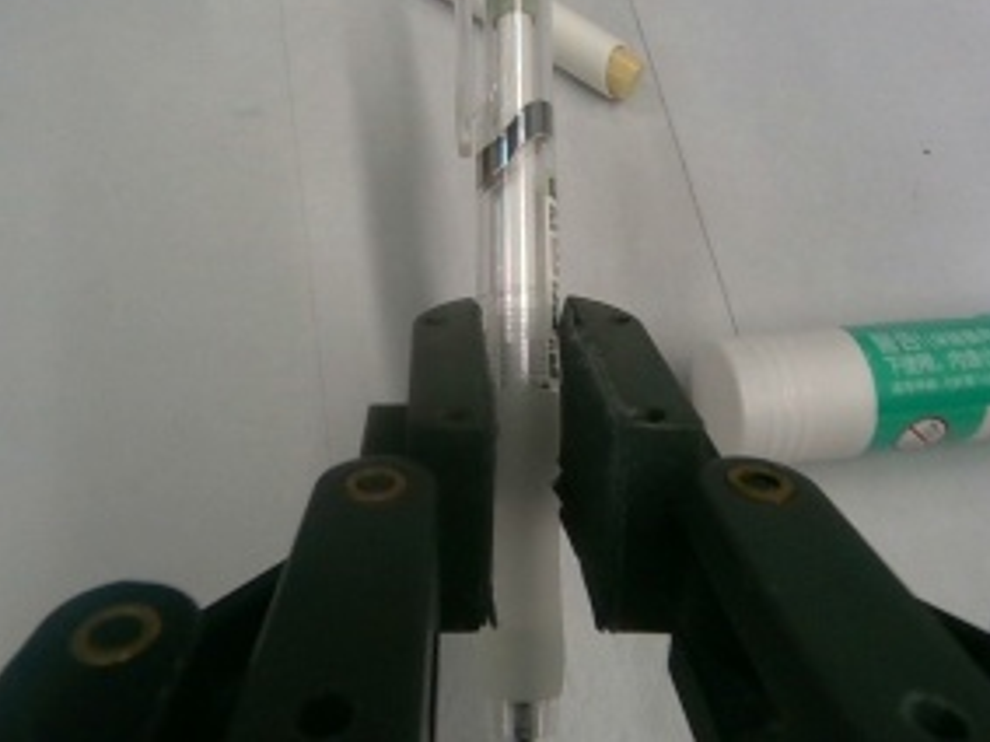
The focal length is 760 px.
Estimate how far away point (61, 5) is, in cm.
19.6
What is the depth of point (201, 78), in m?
0.19
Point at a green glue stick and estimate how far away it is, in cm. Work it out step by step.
Position in the image: (837, 393)
Edge pixels: (941, 321), (952, 440)
Size in pixels = √((952 − 941)² + (440 − 321)²) = 120 px
Physical size ≈ 2.2 cm
Depth = focal length × physical size / size in pixels = 760 × 2.2 / 120 = 13.9 cm
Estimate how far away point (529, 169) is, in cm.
9.6
